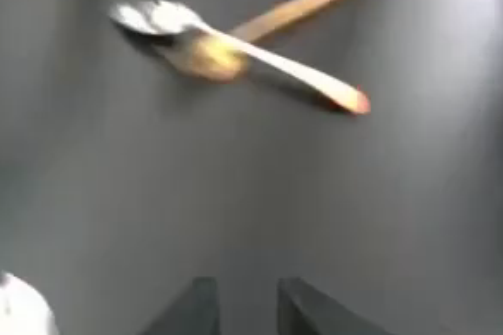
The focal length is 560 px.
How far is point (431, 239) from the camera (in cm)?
31.3
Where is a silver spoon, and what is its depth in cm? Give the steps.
Position in the image: (160, 19)
Opposite edges: (117, 3), (360, 92)
Apparent size = √((360 - 117)² + (92 - 3)²) = 259 px
Actual size ≈ 16.9 cm
Depth = focal length · actual size / apparent size = 560 · 16.9 / 259 = 36.5 cm
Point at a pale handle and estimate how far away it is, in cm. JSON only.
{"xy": [347, 97], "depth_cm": 35.2}
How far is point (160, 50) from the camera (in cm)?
35.0
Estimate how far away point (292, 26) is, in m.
0.387
